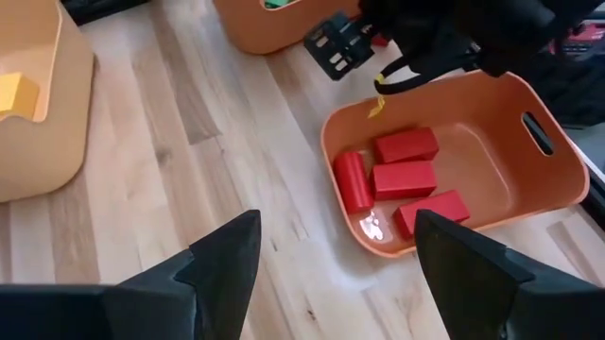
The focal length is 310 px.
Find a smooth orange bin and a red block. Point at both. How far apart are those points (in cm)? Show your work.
Smooth orange bin: pixel (513, 182), depth ≈ 31.9 cm
Red block: pixel (410, 145), depth ≈ 32.3 cm
Difference across the image ≈ 11.4 cm
Depth difference = 32.3 − 31.9 = 0.4 cm
Distance = √(difference across the image² + depth difference²) = √(11.4² + 0.4²) = 11.4 cm
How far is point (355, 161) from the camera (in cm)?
31.9
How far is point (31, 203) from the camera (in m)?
0.360
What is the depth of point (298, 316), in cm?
29.3
